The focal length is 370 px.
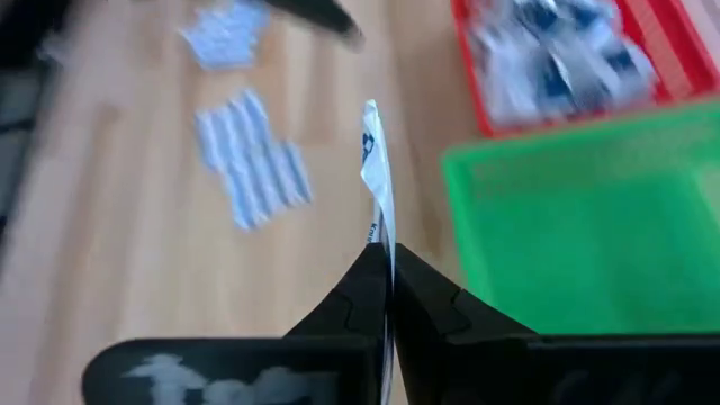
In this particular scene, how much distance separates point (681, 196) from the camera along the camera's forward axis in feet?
0.683

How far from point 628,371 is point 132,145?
38.8 cm

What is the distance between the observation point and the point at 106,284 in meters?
0.290

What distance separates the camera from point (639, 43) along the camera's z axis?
21.7cm

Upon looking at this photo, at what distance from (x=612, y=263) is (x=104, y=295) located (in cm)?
35.7

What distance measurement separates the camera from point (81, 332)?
279 mm

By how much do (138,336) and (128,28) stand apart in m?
0.336

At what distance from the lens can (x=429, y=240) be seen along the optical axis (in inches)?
9.43

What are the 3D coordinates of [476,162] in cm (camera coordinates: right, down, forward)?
(6.3, -2.0, 19.6)

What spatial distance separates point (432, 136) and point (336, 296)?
0.212m

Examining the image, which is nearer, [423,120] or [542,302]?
[542,302]

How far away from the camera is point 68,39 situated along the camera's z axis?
1.386ft

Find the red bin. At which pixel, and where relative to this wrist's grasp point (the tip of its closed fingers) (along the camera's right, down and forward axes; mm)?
(574, 56), offset (107, -97, 89)

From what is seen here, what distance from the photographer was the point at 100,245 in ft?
0.997

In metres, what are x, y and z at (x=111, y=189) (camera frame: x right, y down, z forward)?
(-0.220, -0.010, 0.323)

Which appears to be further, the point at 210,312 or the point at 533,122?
the point at 210,312

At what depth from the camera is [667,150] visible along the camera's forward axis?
0.198m

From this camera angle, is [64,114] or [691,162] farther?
[64,114]
